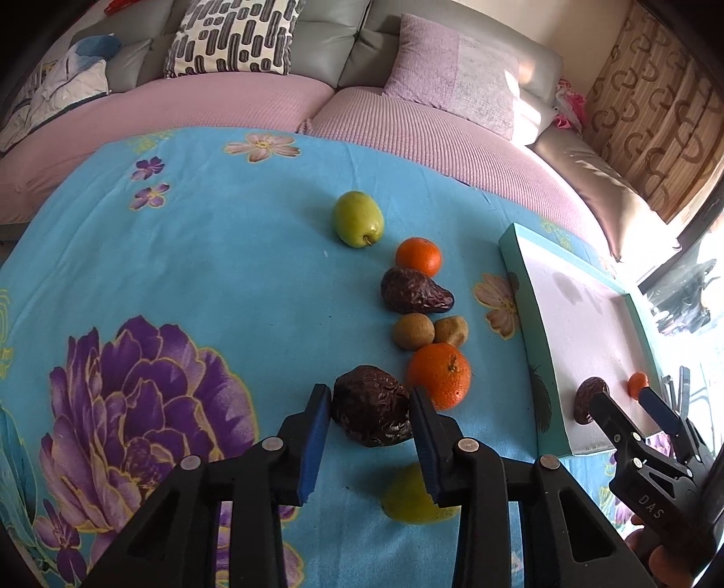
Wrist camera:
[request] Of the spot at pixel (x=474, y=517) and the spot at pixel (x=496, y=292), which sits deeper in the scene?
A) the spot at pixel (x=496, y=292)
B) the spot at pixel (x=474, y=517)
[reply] A
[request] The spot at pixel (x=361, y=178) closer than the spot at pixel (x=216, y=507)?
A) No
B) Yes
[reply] A
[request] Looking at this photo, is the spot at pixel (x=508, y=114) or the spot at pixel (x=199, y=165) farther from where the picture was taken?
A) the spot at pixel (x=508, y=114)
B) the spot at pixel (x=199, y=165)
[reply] A
